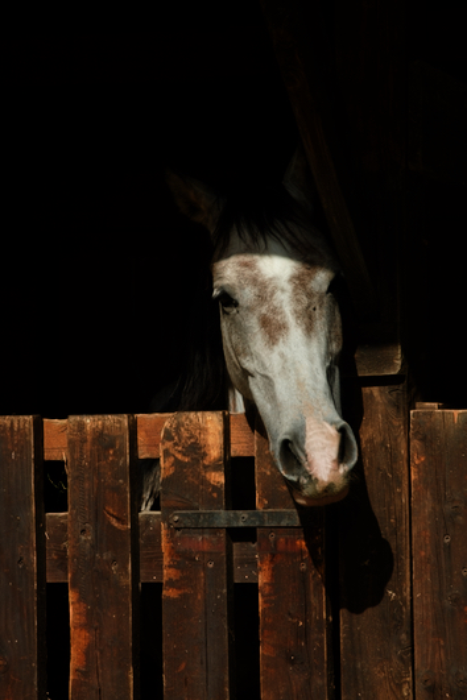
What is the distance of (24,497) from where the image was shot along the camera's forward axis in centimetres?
479

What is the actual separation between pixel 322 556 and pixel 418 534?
0.27 m

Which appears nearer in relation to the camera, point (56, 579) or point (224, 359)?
point (56, 579)

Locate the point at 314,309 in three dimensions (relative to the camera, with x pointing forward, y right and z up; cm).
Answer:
(509, 24, 12)

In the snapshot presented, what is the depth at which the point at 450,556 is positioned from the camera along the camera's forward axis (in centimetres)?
441

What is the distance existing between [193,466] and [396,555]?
0.60 m

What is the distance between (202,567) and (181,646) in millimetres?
218

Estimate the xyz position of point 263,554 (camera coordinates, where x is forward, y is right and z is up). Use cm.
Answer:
(463, 8, -55)

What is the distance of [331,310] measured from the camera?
5207 mm

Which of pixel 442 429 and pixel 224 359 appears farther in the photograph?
pixel 224 359

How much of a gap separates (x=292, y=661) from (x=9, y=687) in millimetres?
804

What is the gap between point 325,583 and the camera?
15.0ft

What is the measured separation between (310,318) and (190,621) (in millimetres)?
989

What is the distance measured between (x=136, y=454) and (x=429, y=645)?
96 cm

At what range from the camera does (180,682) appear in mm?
4591

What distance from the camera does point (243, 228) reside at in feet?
18.1

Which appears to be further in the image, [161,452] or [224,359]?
[224,359]

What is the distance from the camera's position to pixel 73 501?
4745 millimetres

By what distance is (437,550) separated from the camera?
4443mm

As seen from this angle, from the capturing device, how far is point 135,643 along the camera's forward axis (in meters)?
4.65

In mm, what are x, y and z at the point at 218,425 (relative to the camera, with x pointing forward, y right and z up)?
(4647, -41, -202)
